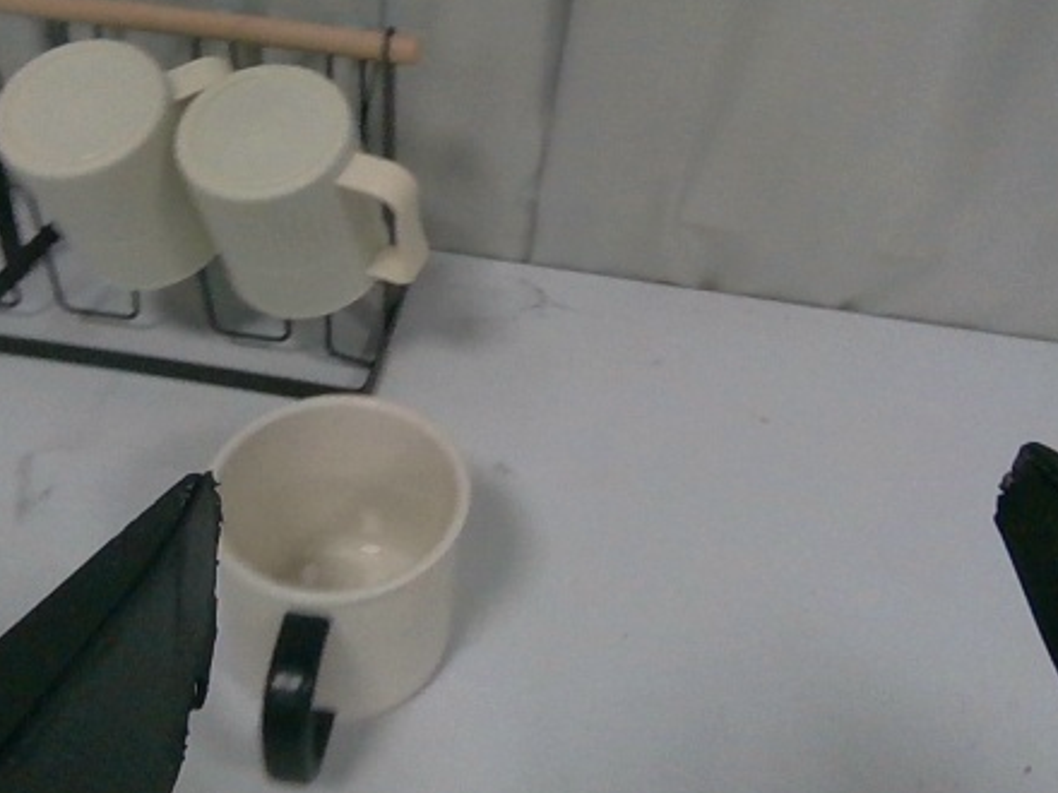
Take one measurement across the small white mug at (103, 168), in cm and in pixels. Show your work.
True size ≈ 10.7 cm
Opposite edges: (94, 269), (115, 42)
Size in the image = √((115 - 94)² + (269 - 42)²) = 228 px
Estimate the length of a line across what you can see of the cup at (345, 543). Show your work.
True size ≈ 11.9 cm
Opposite edges: (338, 396), (355, 718)
Size in the image = √((355 - 338)² + (718 - 396)²) = 322 px
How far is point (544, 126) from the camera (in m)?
0.53
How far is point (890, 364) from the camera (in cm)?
56.0
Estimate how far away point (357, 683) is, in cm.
34.1
